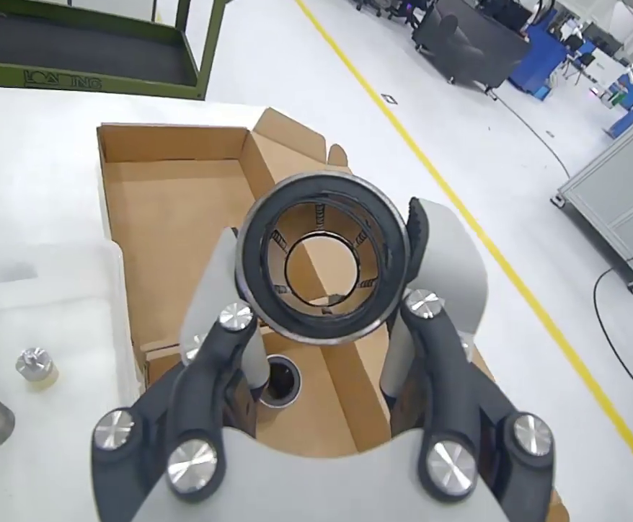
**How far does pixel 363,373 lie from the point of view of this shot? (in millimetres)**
I'd say 406mm.

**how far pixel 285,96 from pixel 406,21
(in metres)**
They're about 3.331m apart.

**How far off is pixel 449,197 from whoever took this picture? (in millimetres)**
Depth: 1975mm.

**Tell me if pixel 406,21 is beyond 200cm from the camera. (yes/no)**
Yes

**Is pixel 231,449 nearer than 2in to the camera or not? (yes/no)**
No

